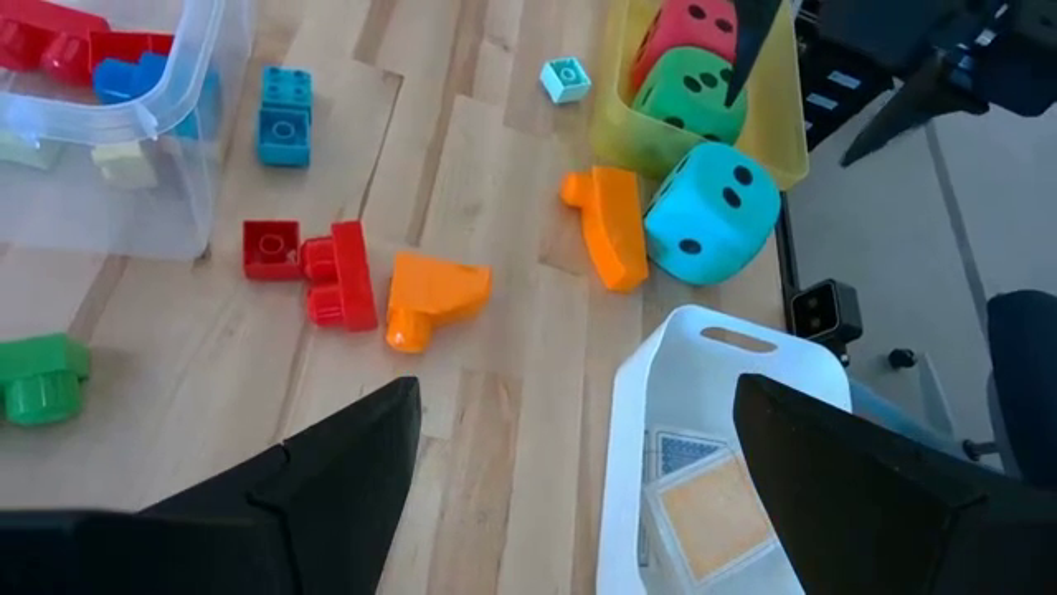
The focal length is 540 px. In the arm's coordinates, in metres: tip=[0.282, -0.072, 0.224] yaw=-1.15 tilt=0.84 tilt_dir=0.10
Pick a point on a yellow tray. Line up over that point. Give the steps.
Yellow tray: at (636, 141)
Spot straight below the gripper: (420, 497)
Error right in the picture ≈ 0.146 m
Error up in the picture ≈ 0.274 m
Picture right, in the arm's axes = (cos(yaw), sin(yaw)) = (cos(-1.15), sin(-1.15)) = (0.408, -0.913)
Picture up, in the arm's axes = (-sin(yaw), cos(yaw)) = (0.913, 0.408)
Move = error right × picture right + error up × picture up = 0.146 × (0.408, -0.913) + 0.274 × (0.913, 0.408) = (0.310, -0.022) m
Goal = tip + move = (0.282, -0.072) + (0.310, -0.022) = (0.592, -0.094) m
Distance to move = √(0.310² + (-0.022)²) = 0.311 m
Lined up before moving (within 0.02 m)? 0.311 ≥ 0.02, so no
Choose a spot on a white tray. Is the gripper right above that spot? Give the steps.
White tray: at (677, 377)
Spot straight below the gripper: (420, 497)
Error right in the picture ≈ 0.174 m
Error up in the picture ≈ 0.084 m
Picture right, in the arm's axes = (cos(yaw), sin(yaw)) = (cos(-1.15), sin(-1.15)) = (0.408, -0.913)
Picture up, in the arm's axes = (-sin(yaw), cos(yaw)) = (0.913, 0.408)
Move = error right × picture right + error up × picture up = 0.174 × (0.408, -0.913) + 0.084 × (0.913, 0.408) = (0.148, -0.125) m
Goal = tip + move = (0.282, -0.072) + (0.148, -0.125) = (0.430, -0.197) m
Distance to move = √(0.148² + (-0.125)²) = 0.194 m
Lined up (within 0.02 m)? 0.194 ≥ 0.02, so no
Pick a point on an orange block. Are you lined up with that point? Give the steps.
Orange block: at (438, 290)
Spot straight below the gripper: (420, 497)
Error right in the picture ≈ -0.003 m
Error up in the picture ≈ 0.121 m
Picture right, in the arm's axes = (cos(yaw), sin(yaw)) = (cos(-1.15), sin(-1.15)) = (0.408, -0.913)
Picture up, in the arm's axes = (-sin(yaw), cos(yaw)) = (0.913, 0.408)
Move = error right × picture right + error up × picture up = -0.003 × (0.408, -0.913) + 0.121 × (0.913, 0.408) = (0.109, 0.052) m
Goal = tip + move = (0.282, -0.072) + (0.109, 0.052) = (0.391, -0.020) m
Distance to move = √(0.109² + 0.052²) = 0.121 m
Lined up (within 0.02 m)? 0.121 ≥ 0.02, so no
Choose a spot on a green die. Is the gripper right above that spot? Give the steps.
Green die: at (681, 96)
Spot straight below the gripper: (420, 497)
Error right in the picture ≈ 0.167 m
Error up in the picture ≈ 0.295 m
Picture right, in the arm's axes = (cos(yaw), sin(yaw)) = (cos(-1.15), sin(-1.15)) = (0.408, -0.913)
Picture up, in the arm's axes = (-sin(yaw), cos(yaw)) = (0.913, 0.408)
Move = error right × picture right + error up × picture up = 0.167 × (0.408, -0.913) + 0.295 × (0.913, 0.408) = (0.337, -0.032) m
Goal = tip + move = (0.282, -0.072) + (0.337, -0.032) = (0.619, -0.104) m
Distance to move = √(0.337² + (-0.032)²) = 0.339 m
Lined up (within 0.02 m)? 0.339 ≥ 0.02, so no
